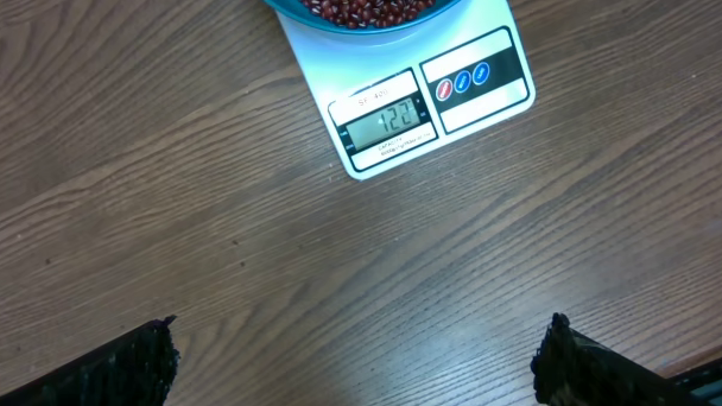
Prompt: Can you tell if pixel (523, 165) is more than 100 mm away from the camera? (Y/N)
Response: Y.

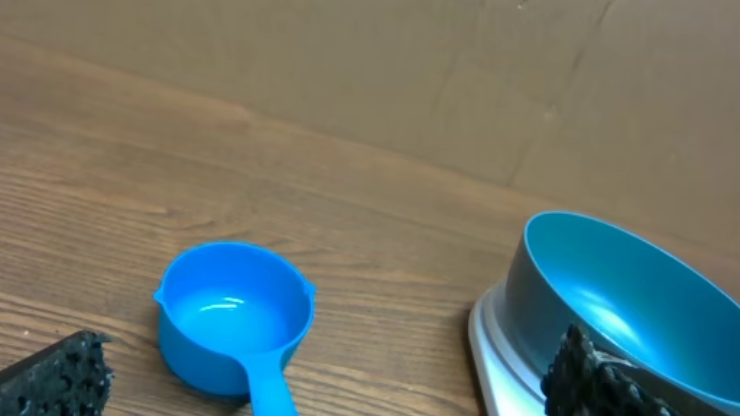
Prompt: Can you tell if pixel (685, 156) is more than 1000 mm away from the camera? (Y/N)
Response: N.

